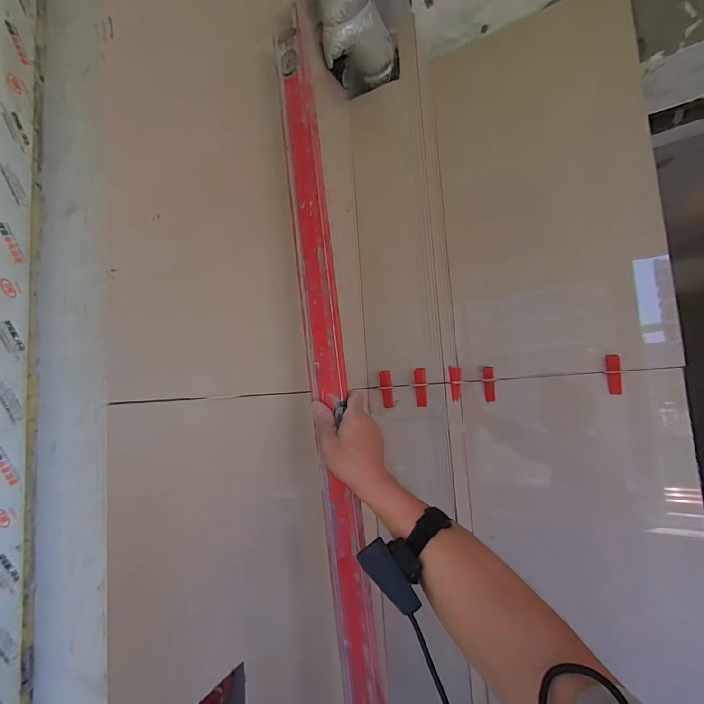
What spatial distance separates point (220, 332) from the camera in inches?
18.55

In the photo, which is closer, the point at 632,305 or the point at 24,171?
the point at 24,171

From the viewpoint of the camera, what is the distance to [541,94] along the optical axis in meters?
0.838

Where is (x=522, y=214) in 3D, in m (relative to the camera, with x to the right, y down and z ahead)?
(0.513, -0.410, 1.056)

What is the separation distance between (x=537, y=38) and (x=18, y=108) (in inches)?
37.81

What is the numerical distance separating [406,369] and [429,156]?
42.5cm

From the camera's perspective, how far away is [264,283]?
19.87 inches

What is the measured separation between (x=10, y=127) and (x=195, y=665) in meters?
0.606

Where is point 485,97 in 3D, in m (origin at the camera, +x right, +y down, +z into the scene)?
(0.343, -0.652, 0.913)

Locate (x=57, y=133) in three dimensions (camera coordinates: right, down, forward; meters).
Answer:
(-0.330, -0.245, 0.409)

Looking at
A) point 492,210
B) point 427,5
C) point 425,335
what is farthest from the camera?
point 492,210

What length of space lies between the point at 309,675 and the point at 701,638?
0.681 metres

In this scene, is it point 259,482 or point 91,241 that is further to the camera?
point 259,482

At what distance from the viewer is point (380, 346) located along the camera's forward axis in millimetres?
742

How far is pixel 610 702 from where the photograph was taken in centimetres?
22.1

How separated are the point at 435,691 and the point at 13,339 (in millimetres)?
904

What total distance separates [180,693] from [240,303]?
1.381ft

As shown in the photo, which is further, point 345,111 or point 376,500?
point 345,111

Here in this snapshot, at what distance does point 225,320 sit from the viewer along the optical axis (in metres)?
0.477

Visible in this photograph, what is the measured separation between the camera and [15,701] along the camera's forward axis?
13.71 inches

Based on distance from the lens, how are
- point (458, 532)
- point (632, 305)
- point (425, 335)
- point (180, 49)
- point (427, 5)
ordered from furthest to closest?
point (632, 305)
point (427, 5)
point (425, 335)
point (180, 49)
point (458, 532)

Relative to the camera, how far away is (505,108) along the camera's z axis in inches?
35.84

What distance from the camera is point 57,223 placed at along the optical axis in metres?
0.395
